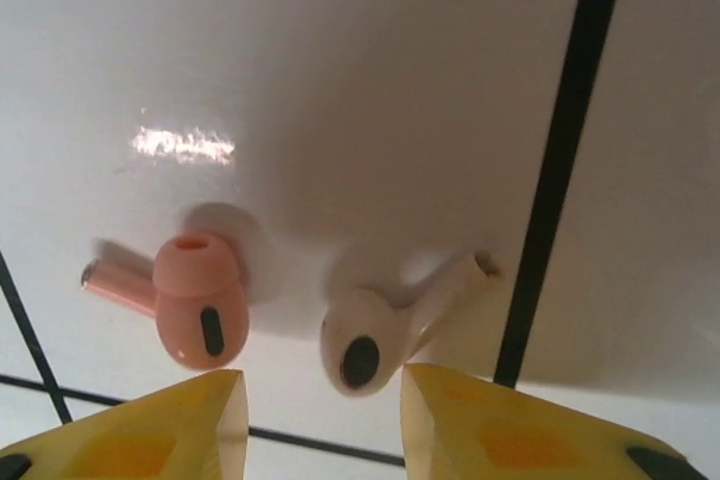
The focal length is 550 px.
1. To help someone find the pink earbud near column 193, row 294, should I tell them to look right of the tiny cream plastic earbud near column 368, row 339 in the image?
no
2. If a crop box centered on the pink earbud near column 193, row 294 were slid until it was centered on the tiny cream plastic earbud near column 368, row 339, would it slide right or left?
right
